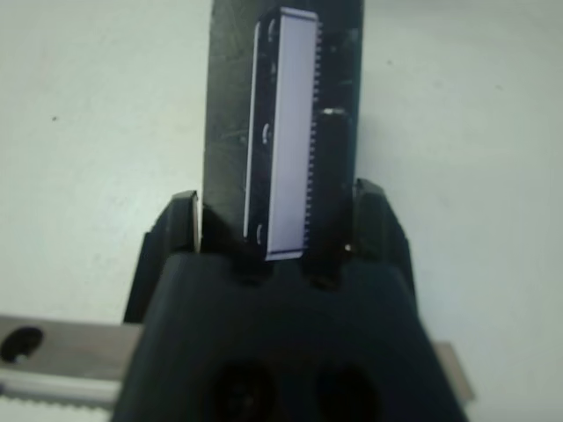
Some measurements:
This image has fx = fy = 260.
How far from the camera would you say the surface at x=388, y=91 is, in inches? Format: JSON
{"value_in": 6.2}

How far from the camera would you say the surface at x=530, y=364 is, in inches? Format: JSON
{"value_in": 4.0}

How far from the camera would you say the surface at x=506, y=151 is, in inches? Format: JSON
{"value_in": 5.4}

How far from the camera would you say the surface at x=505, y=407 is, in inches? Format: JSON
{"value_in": 3.8}

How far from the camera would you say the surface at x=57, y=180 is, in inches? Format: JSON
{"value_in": 6.2}

